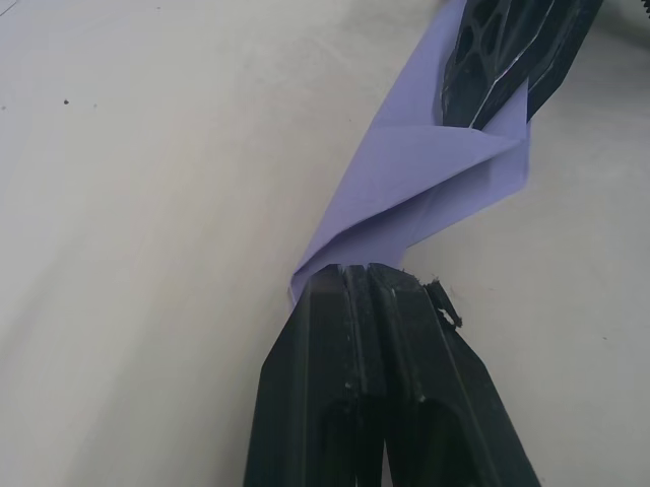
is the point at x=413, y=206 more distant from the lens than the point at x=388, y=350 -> Yes
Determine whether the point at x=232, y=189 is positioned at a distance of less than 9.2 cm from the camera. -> No
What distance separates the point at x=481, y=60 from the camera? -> The z-distance from the camera to the point at x=481, y=60 is 10.3 cm.
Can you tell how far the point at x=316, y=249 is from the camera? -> Seen from the camera, the point at x=316, y=249 lies at a depth of 11.1 cm.
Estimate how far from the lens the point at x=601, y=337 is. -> From the lens, the point at x=601, y=337 is about 10.0 cm away.
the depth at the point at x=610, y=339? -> The depth of the point at x=610, y=339 is 9.9 cm.
